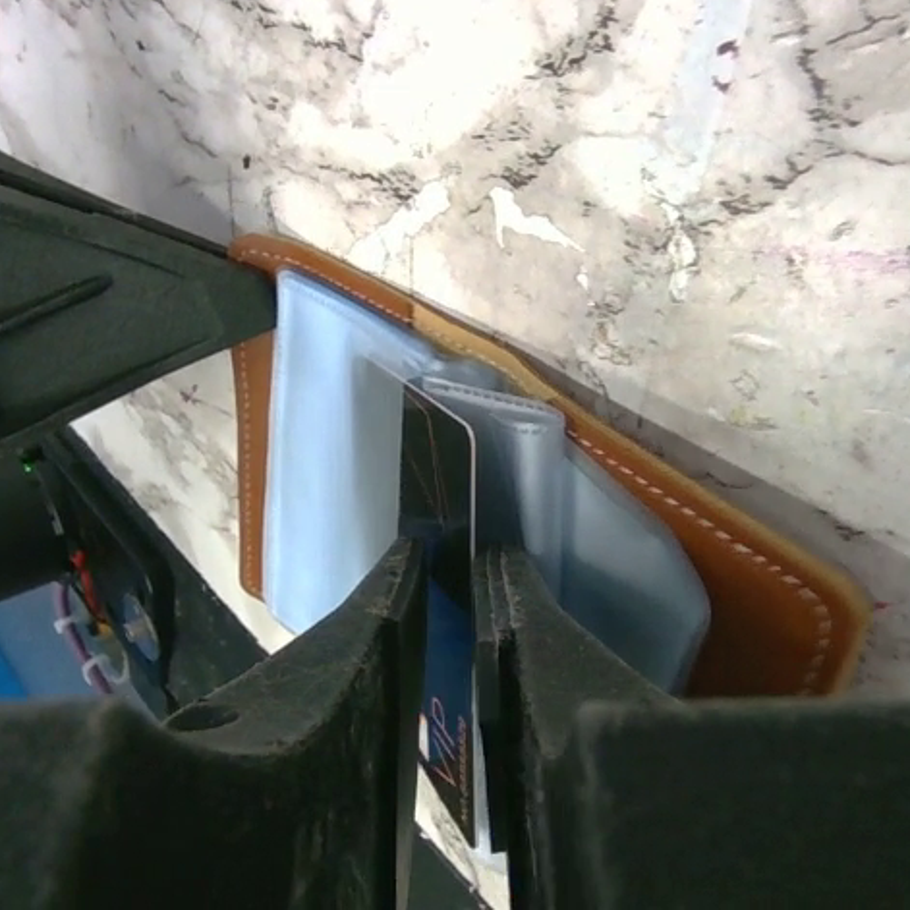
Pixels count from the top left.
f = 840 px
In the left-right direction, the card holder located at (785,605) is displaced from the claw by 4.7 centimeters right.
